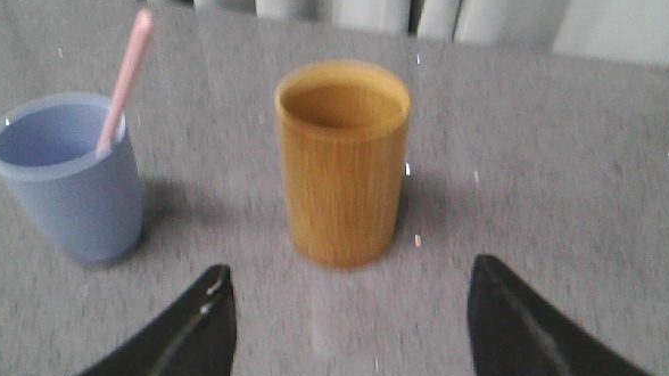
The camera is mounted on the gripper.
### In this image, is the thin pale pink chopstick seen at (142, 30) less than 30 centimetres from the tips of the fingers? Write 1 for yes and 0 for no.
1

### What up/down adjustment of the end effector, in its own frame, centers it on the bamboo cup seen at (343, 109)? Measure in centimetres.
down by 3.6 centimetres

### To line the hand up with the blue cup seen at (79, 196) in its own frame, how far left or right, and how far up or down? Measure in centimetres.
left by 16.3 centimetres, down by 7.1 centimetres

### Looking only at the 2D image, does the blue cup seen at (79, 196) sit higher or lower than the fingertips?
higher

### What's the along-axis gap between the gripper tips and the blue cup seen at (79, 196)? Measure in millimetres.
about 200 millimetres

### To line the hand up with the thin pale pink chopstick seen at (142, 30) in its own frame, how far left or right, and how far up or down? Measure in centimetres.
left by 10.7 centimetres, up by 2.8 centimetres

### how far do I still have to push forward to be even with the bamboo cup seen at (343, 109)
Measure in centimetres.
about 25.9 centimetres

